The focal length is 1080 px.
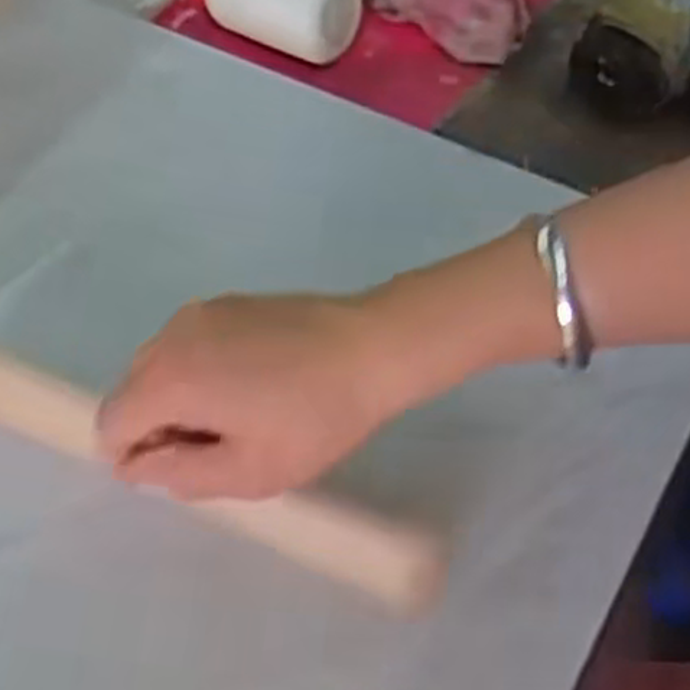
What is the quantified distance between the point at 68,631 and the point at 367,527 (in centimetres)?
13.9

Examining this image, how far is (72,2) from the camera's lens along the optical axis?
0.73 metres

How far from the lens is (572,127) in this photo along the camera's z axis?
65.3 centimetres

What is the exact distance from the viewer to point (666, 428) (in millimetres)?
514

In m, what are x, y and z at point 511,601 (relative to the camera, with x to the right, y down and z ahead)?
(0.072, 0.109, 0.482)

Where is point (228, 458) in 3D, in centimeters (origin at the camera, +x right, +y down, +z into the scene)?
(-4.4, 4.2, 42.0)

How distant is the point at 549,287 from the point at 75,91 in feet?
1.32

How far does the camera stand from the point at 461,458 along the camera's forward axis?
521mm

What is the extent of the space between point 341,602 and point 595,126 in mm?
339

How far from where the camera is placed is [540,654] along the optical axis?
464 mm

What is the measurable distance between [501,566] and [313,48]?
14.52 inches

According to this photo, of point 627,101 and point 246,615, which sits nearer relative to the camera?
point 246,615

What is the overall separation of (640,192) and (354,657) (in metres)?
0.22

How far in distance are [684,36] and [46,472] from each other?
42.9cm

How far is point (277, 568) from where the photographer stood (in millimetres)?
493

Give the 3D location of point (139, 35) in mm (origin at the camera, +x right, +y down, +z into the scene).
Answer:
(-138, -207, 709)

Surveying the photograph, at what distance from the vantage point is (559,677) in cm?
45.7

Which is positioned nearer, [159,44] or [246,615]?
[246,615]

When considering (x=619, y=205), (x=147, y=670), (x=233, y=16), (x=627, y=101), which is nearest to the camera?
(x=619, y=205)

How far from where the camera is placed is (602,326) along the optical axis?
1.364ft

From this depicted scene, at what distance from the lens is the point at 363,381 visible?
0.41 meters

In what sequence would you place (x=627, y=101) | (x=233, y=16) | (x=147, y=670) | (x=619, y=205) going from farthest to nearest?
(x=233, y=16), (x=627, y=101), (x=147, y=670), (x=619, y=205)

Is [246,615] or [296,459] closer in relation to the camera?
[296,459]
